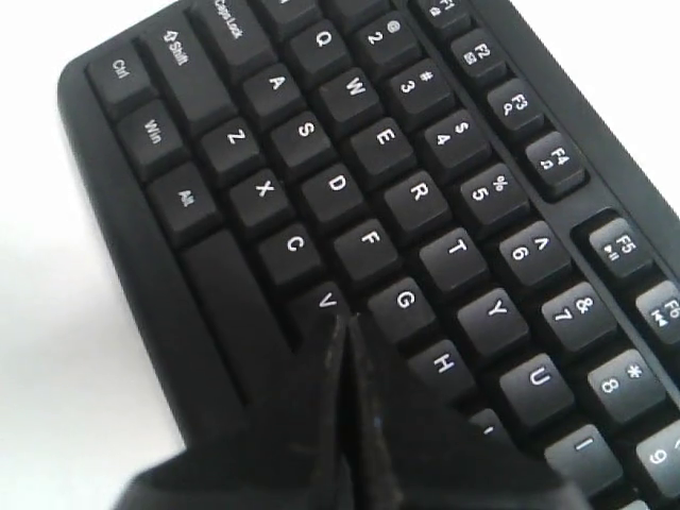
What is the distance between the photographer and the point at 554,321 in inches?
5.24

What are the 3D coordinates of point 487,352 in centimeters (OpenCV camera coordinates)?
(3.8, 3.0, 13.3)

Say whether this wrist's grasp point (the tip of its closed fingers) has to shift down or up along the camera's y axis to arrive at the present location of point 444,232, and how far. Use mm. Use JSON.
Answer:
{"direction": "up", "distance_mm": 34}

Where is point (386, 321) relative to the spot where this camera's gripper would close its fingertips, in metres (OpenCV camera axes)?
(0.011, -0.011, 0.018)

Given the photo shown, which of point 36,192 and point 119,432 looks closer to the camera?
point 119,432

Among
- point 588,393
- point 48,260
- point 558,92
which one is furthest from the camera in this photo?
point 48,260

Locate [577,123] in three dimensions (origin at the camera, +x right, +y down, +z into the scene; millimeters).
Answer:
(66, -31, 147)

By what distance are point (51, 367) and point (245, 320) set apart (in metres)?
0.07

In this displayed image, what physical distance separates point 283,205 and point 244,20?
0.06 metres

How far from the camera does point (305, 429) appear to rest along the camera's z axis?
68mm

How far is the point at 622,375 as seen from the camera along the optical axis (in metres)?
0.13

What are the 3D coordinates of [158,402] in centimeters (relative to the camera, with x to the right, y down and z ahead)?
(-5.3, 5.0, 15.6)

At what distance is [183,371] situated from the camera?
0.15 m

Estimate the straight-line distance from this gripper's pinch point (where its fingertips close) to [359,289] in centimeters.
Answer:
2.9

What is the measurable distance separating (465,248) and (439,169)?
24 mm

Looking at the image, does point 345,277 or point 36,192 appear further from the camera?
point 36,192

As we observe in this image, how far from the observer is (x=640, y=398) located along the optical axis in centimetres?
12.7

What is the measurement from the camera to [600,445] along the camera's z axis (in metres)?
0.13

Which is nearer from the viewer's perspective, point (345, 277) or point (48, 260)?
point (345, 277)

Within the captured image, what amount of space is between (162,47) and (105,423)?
0.380 feet

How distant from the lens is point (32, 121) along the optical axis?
0.18 meters

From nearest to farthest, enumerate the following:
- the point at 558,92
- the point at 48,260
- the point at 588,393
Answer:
1. the point at 588,393
2. the point at 558,92
3. the point at 48,260

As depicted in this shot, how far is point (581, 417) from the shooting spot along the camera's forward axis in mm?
129

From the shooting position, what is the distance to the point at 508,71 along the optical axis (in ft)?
0.50

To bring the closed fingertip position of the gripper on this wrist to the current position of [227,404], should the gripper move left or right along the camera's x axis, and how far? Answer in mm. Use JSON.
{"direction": "left", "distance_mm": 31}

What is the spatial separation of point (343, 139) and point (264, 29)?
0.05 metres

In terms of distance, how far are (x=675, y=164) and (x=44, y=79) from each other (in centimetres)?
20.8
